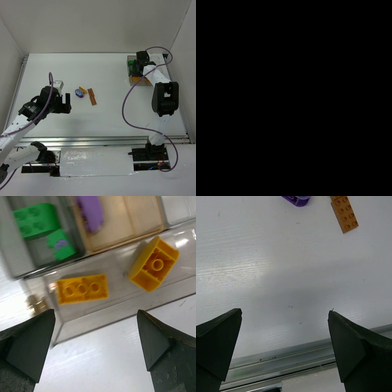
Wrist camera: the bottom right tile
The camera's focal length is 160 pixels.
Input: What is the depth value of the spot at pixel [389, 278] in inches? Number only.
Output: 13.7
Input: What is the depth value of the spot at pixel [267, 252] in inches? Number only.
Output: 11.8
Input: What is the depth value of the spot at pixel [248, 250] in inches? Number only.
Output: 11.6
